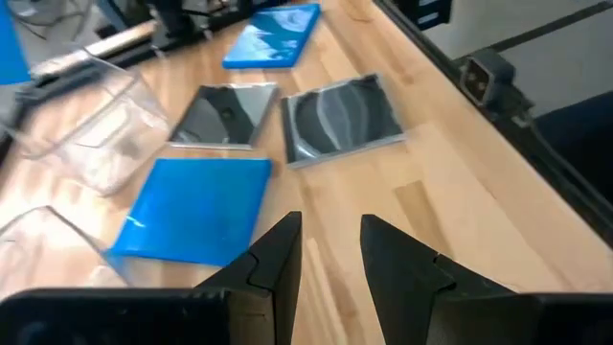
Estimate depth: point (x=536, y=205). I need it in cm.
Around 28.0 cm.
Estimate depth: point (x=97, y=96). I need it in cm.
Around 61.1 cm.
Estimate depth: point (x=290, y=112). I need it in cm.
Around 43.6 cm.
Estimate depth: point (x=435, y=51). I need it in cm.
Around 43.3 cm.
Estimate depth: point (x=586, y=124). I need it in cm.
Around 55.4 cm.
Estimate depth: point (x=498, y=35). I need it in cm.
Around 159.8 cm.
